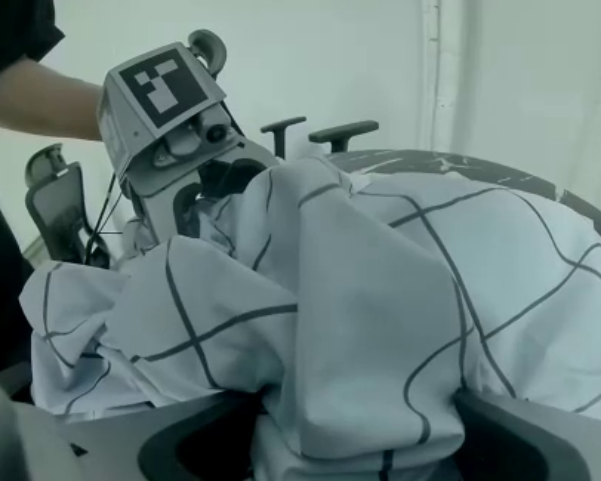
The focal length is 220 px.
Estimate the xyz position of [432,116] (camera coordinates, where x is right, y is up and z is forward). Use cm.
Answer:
(56.7, 60.0, 86.9)

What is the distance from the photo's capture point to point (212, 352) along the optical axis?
0.228ft

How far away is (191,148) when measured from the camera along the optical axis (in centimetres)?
17.1

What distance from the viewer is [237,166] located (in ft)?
0.704

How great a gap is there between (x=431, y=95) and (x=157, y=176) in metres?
1.135

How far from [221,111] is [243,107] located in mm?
1203

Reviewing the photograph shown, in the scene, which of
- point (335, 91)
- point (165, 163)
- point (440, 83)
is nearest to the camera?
point (165, 163)

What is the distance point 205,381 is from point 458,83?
1141 mm

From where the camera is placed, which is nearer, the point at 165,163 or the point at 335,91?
the point at 165,163

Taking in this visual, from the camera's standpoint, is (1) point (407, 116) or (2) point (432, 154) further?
(1) point (407, 116)

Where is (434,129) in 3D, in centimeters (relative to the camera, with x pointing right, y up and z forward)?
(58.0, 53.9, 88.0)

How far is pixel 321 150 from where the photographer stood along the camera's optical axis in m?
1.288

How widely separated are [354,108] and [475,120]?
62.8cm

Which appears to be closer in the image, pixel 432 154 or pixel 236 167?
pixel 236 167

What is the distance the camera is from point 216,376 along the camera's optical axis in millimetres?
67

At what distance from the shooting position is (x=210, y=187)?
22.4 cm

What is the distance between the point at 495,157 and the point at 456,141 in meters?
0.198

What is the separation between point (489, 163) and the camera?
34.7 centimetres

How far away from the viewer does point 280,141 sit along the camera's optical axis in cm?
113.6

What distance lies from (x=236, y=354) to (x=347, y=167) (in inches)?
15.89

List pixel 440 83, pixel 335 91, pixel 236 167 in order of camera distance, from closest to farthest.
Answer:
pixel 236 167
pixel 440 83
pixel 335 91

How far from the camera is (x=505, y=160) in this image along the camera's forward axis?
64.6 centimetres

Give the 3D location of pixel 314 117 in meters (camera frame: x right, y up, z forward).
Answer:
(0.054, 0.676, 1.196)
